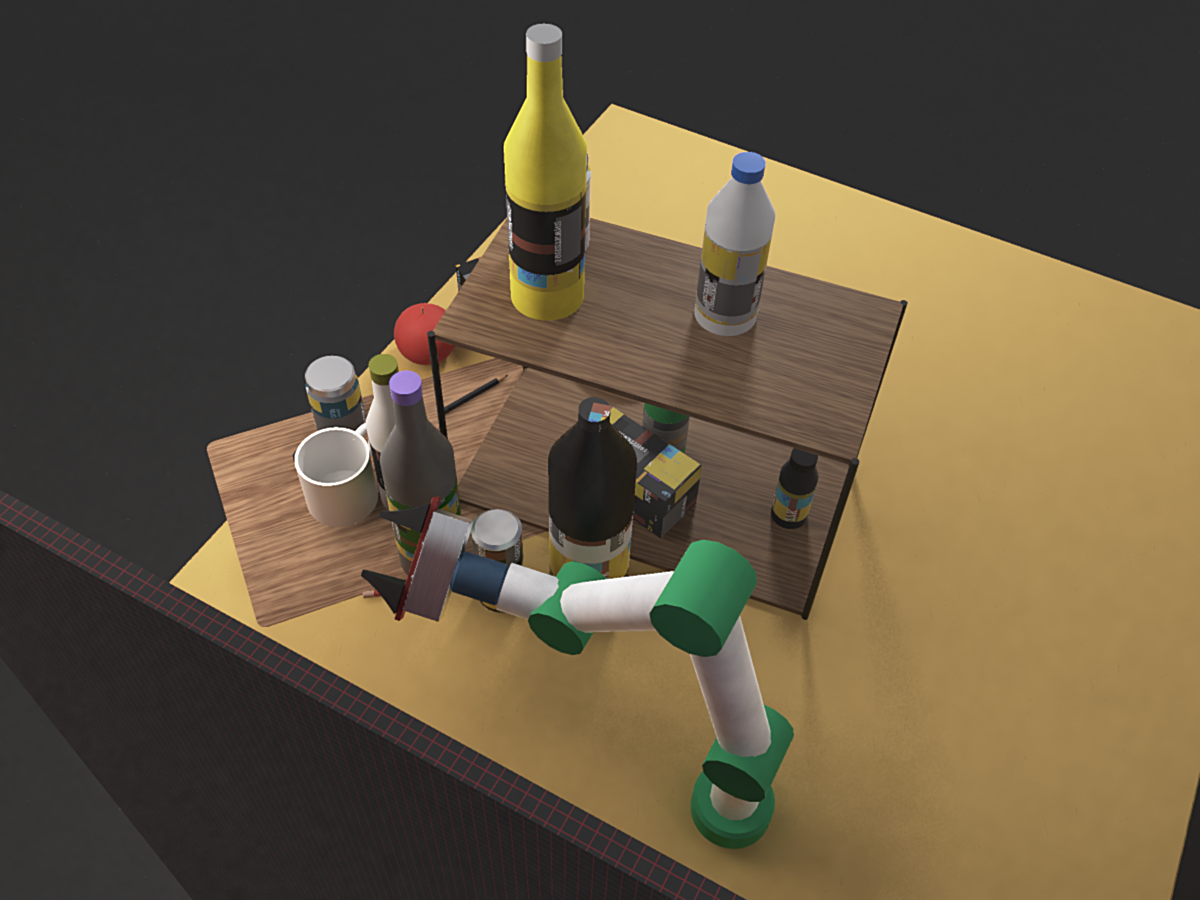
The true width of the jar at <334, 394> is 0.06 meters.
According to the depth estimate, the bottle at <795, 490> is 1.31 meters from the camera.
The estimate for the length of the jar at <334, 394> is 0.09 meters.
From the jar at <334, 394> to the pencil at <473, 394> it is 0.19 meters.
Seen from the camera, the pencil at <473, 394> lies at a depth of 1.48 meters.
